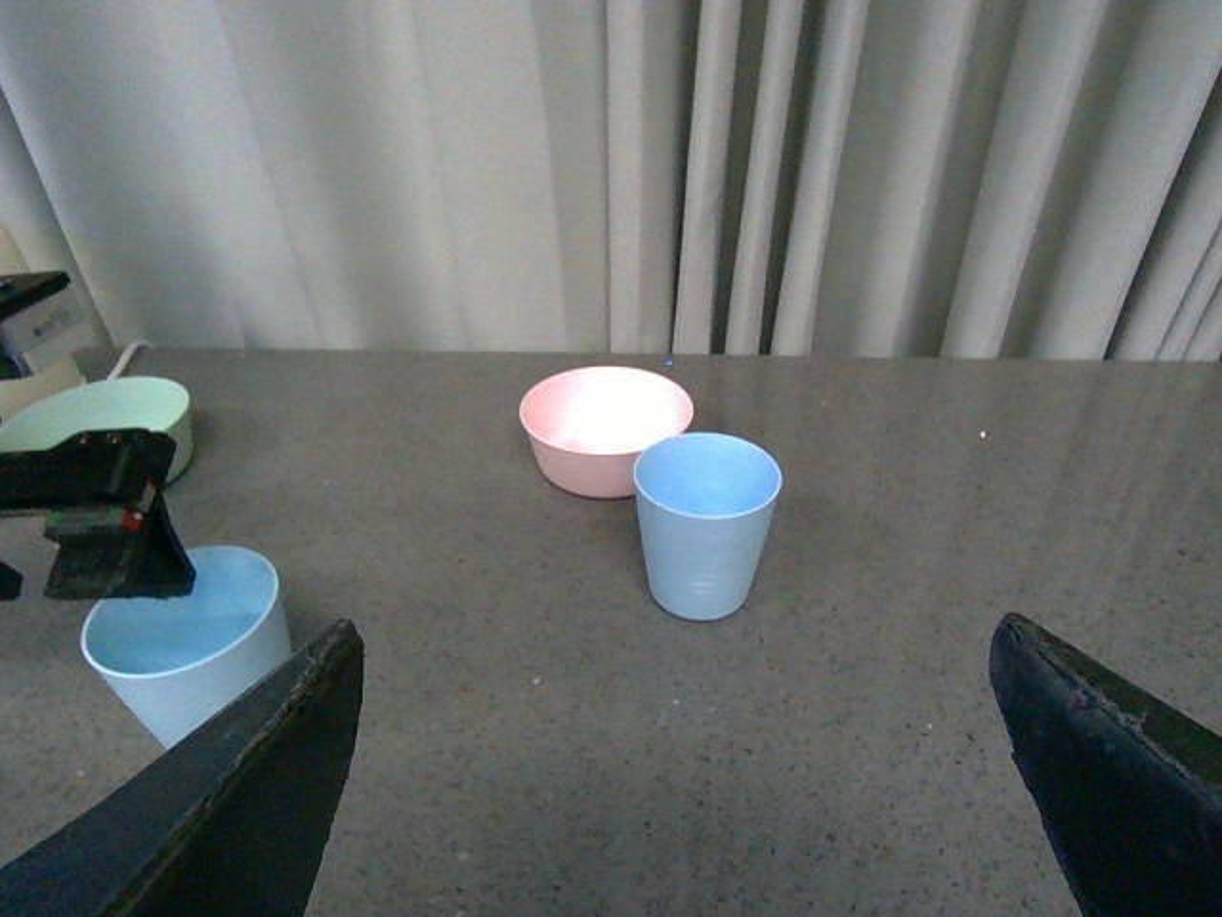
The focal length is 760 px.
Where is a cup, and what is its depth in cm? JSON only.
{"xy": [707, 486], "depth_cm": 43.6}
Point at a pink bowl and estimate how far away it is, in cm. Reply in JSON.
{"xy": [592, 419], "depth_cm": 57.7}
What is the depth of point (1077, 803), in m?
0.084
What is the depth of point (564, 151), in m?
0.598
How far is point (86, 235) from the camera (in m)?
0.673
